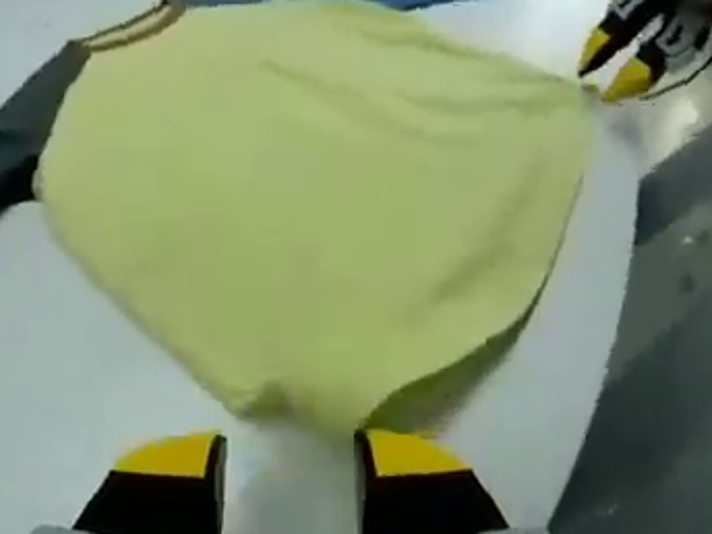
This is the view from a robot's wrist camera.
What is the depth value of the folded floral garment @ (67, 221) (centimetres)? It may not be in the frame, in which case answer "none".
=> none
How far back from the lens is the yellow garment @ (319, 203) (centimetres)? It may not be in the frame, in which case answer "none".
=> 22.0 cm.
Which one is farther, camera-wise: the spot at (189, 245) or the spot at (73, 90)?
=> The spot at (73, 90).
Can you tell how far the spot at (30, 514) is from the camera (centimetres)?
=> 11.6 cm.
